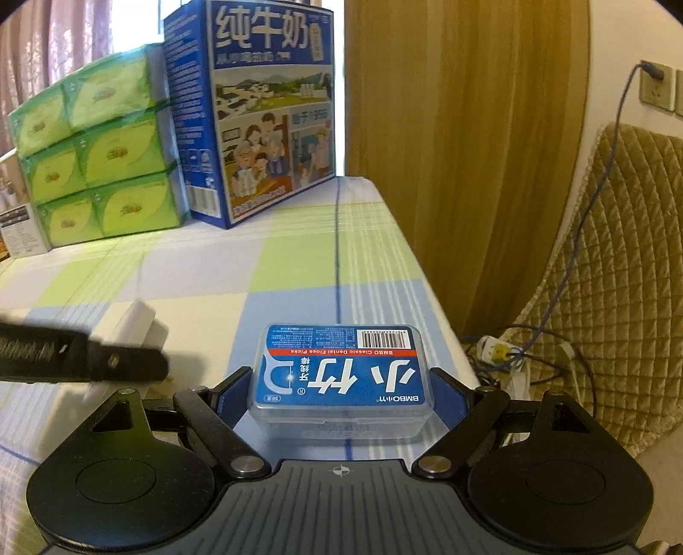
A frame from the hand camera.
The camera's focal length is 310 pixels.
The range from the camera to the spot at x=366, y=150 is 46.6 centimeters.
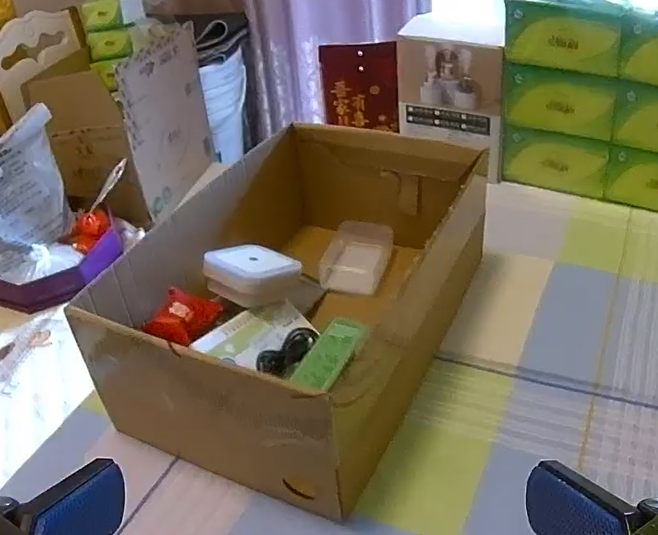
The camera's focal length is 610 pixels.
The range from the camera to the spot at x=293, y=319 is 49.5 centimeters.
